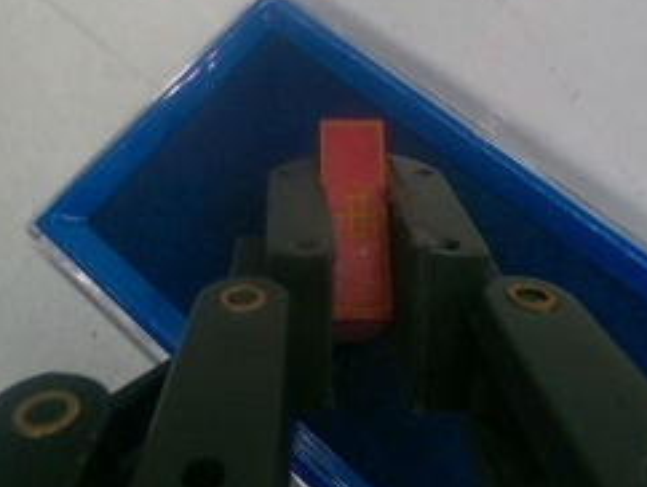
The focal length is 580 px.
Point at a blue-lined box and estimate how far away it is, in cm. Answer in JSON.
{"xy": [175, 196], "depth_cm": 13.5}
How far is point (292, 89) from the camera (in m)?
0.143
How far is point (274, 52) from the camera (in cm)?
14.7
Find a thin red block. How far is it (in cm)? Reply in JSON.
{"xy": [354, 215], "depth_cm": 9.5}
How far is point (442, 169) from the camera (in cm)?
13.7
